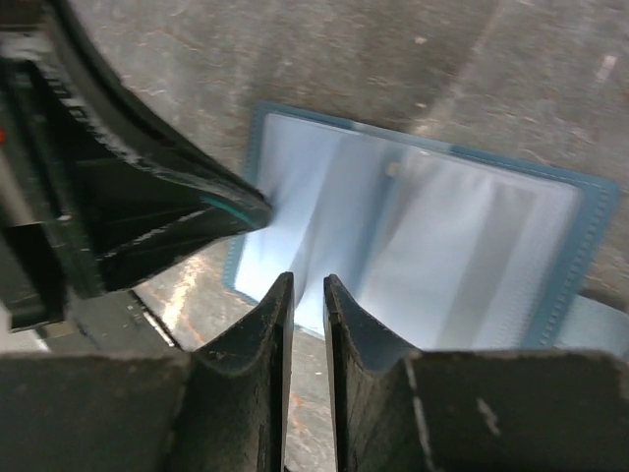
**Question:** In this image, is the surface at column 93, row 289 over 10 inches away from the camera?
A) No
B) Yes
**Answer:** A

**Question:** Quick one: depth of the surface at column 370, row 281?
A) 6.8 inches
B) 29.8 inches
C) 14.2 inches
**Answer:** A

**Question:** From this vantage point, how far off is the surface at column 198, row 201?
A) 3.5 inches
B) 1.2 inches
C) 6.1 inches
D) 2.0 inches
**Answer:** C

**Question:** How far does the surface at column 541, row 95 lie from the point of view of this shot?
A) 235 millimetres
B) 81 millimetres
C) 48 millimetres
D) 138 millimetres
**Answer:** D

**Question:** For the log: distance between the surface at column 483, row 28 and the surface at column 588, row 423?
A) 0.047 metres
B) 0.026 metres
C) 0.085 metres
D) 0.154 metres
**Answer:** D

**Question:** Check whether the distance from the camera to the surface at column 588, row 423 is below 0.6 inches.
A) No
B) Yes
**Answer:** A

